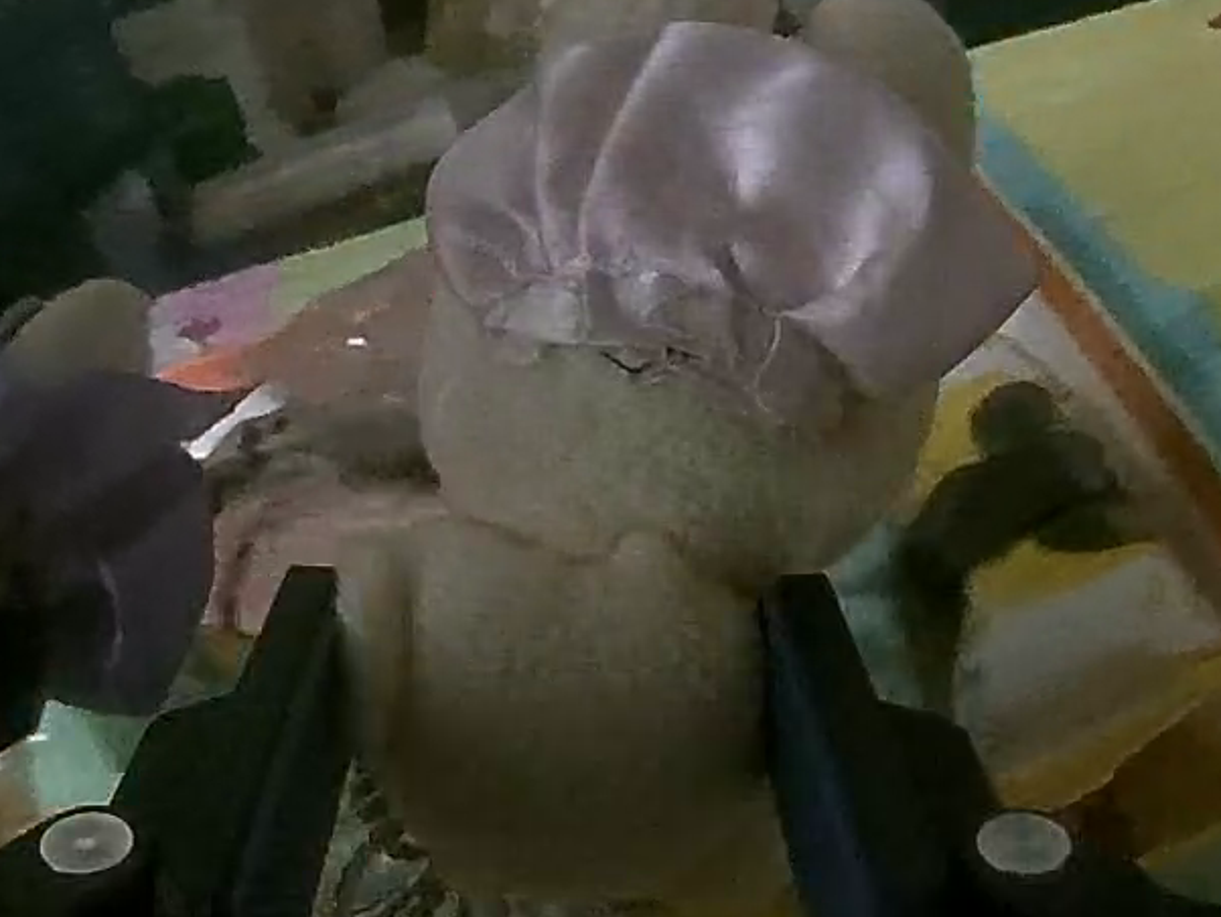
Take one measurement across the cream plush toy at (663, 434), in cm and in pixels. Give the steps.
Real size ≈ 5.0 cm
Edges: (428, 333), (873, 524)
Size in pixels = √((873 − 428)² + (524 − 333)²) = 484 px
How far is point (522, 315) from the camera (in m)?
0.124
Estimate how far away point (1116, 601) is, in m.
0.180
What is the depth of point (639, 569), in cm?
11.1
